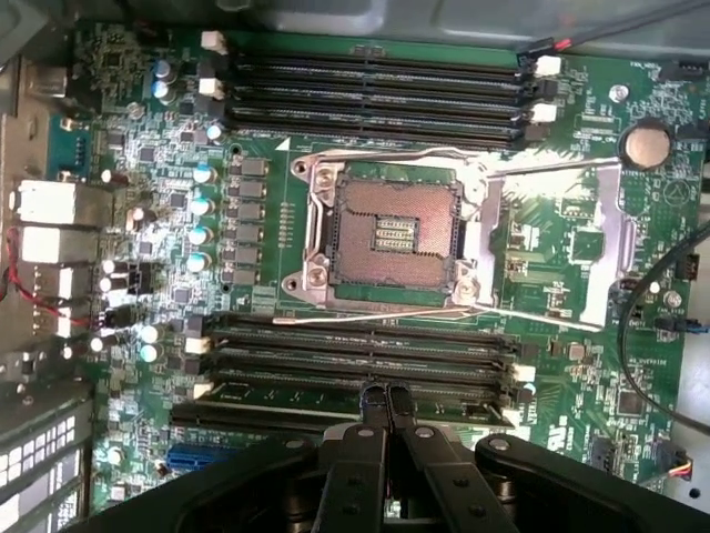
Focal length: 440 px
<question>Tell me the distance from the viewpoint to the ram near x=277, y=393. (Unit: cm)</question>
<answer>20.0</answer>
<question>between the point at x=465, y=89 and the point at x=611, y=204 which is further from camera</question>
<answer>point at x=465, y=89</answer>
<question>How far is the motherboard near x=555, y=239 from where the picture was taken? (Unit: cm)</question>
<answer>20.6</answer>
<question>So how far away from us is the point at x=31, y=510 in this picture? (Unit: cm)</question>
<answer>18.3</answer>
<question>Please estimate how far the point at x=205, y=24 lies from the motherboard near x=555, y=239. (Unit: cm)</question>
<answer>19.3</answer>
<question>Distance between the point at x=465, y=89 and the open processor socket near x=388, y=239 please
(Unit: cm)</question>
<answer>7.8</answer>
